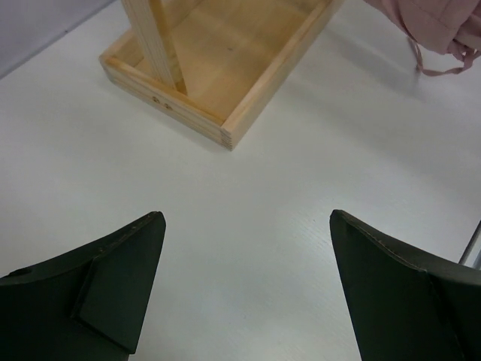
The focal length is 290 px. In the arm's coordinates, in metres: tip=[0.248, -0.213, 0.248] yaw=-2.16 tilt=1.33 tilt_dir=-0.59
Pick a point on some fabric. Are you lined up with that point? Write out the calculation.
Fabric: pixel (445, 26)
Going straight down, the gripper lands at: (252, 281)
Error right in the picture ≈ 0.226 m
Error up in the picture ≈ 0.258 m
Picture right, in the arm's axes = (cos(yaw), sin(yaw)) = (cos(-2.16), sin(-2.16)) = (-0.556, -0.831)
Picture up, in the arm's axes = (-sin(yaw), cos(yaw)) = (0.831, -0.556)
Move = error right · picture right + error up · picture up = 0.226 · (-0.556, -0.831) + 0.258 · (0.831, -0.556) = (0.089, -0.331) m
Goal = tip + move = (0.248, -0.213) + (0.089, -0.331) = (0.337, -0.544) m
Length of the move = √(0.089² + (-0.331)²) = 0.343 m
Lined up (within 0.02 m)? 0.343 ≥ 0.02, so no
